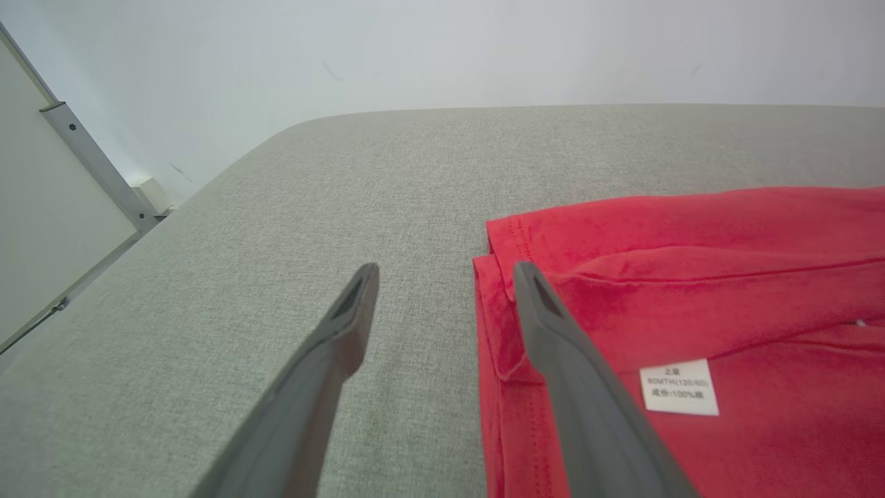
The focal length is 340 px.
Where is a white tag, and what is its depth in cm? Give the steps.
Location: (677, 384)
Endpoints: (643, 397), (713, 386)
Apparent size = √((713 - 643)² + (397 - 386)²) = 71 px
Physical size ≈ 2.8 cm
Depth = focal length × physical size / apparent size = 340 × 2.8 / 71 = 13.4 cm
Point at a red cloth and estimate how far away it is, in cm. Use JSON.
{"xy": [733, 277], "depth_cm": 15.2}
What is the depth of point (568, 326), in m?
0.081
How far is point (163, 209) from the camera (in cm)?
79.4
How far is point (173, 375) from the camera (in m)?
0.168
